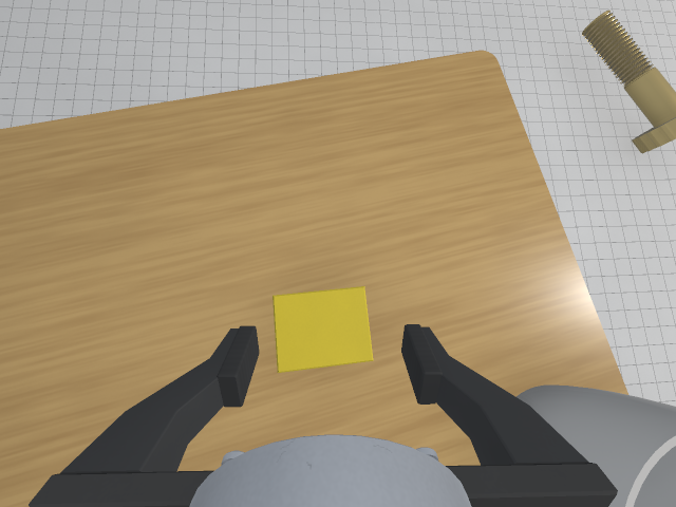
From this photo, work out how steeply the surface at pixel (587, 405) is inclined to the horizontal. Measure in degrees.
86
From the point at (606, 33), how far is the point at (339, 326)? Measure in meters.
0.247
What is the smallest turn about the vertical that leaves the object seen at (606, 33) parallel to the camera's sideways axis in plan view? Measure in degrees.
60
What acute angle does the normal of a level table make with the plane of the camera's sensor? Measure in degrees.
79
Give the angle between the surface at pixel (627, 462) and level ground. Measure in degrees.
90
